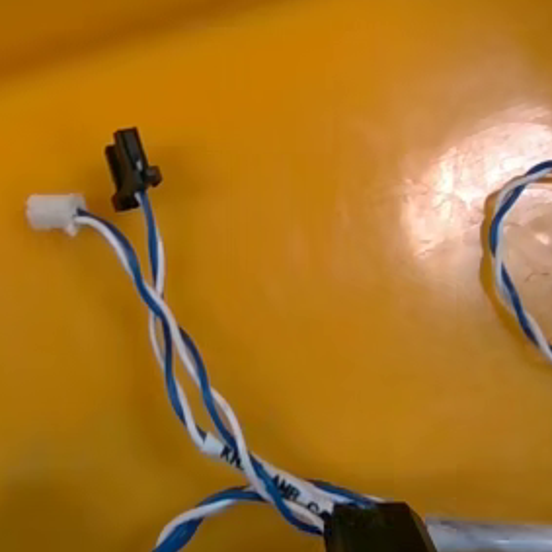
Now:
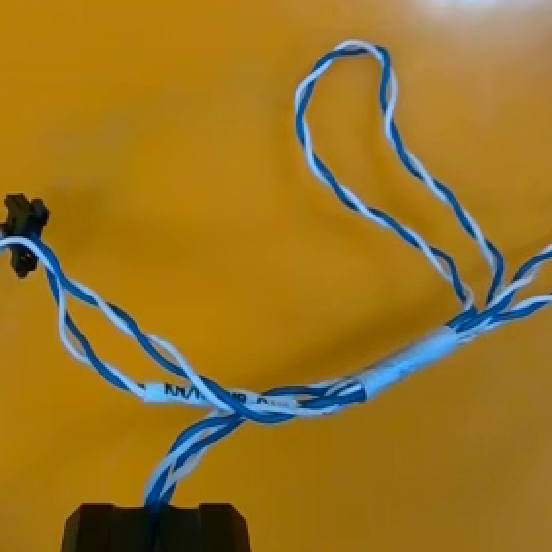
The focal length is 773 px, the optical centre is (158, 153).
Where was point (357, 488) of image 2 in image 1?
out of view
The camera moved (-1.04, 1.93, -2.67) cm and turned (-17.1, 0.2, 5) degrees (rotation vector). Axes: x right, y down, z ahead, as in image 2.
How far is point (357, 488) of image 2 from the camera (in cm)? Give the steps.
Match in image 1: out of view, so can't triangulate
Estimated depth ≈ 15.1 cm
